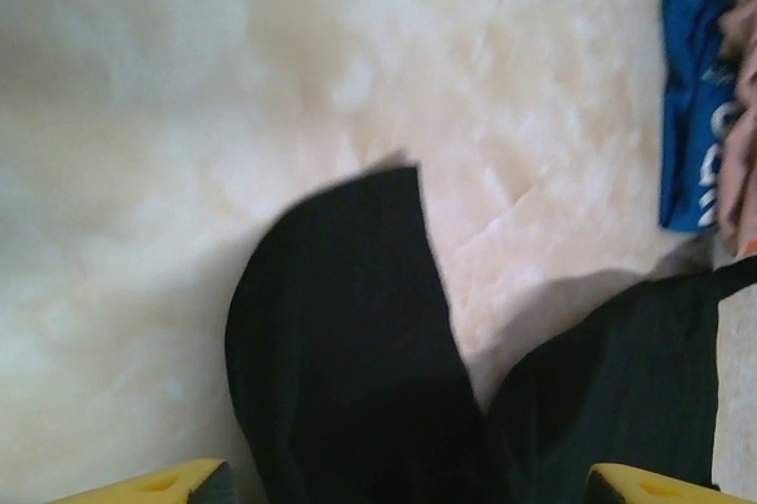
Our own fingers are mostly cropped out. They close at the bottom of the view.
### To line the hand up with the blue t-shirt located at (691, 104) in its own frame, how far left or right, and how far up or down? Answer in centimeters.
right: 20.4, up: 4.1

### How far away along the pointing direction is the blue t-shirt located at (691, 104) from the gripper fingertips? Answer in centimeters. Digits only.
32.2

